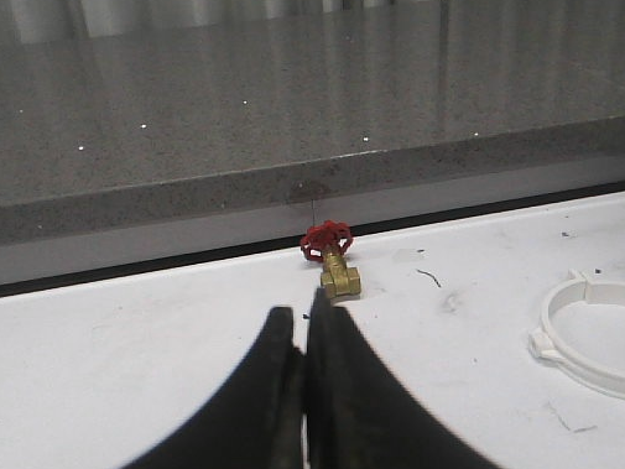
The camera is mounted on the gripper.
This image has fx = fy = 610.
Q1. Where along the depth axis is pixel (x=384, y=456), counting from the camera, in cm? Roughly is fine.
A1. 7 centimetres

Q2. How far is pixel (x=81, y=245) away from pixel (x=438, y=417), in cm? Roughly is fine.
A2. 37 centimetres

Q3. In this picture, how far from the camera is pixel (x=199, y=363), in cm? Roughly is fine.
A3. 50 centimetres

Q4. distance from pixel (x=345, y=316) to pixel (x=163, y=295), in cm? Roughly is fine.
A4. 49 centimetres

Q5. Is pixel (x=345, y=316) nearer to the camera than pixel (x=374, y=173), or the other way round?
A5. Pixel (x=345, y=316)

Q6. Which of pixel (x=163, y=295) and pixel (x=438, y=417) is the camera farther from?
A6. Pixel (x=163, y=295)

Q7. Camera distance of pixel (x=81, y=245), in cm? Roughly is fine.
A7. 59 centimetres

